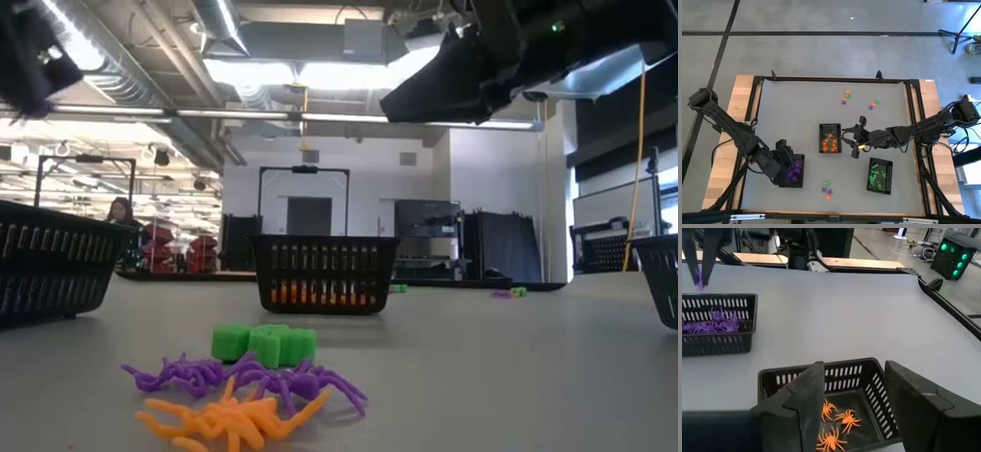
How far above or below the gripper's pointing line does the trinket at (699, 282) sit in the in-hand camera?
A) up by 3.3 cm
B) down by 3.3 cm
A)

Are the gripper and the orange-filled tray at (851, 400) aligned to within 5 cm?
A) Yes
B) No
B)

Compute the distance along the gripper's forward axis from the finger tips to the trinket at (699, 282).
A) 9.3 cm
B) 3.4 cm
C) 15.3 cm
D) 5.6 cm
C)

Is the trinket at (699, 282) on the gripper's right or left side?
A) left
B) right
A)

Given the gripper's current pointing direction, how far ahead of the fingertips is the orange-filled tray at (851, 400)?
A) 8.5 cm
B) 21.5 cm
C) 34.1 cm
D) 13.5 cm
D)

